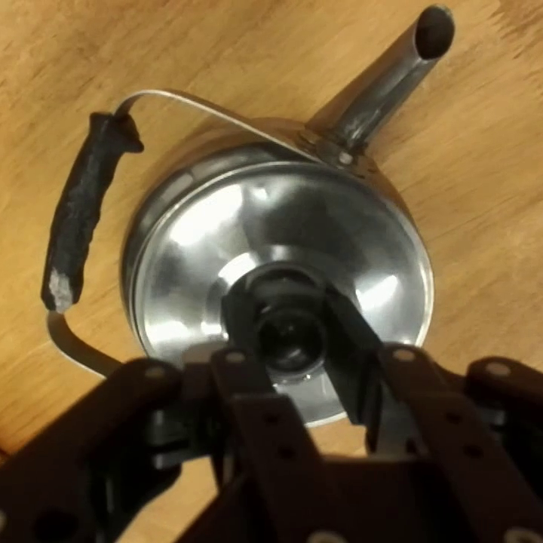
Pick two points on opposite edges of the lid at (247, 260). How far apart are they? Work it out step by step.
True span ≈ 9.1 cm
Edge pixels: (135, 269), (423, 247)
Apparent span = √((423 − 135)² + (269 − 247)²) = 289 px
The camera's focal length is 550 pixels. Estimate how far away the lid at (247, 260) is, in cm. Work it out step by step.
Depth = focal length × true span / apparent span = 550 × 9.1 / 289 = 17.3 cm
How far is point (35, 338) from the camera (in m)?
0.29
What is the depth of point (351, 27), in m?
0.22
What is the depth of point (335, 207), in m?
0.17
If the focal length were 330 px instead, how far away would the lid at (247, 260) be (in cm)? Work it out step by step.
Depth = focal length × true span / apparent span = 330 × 9.1 / 289 = 10.4 cm
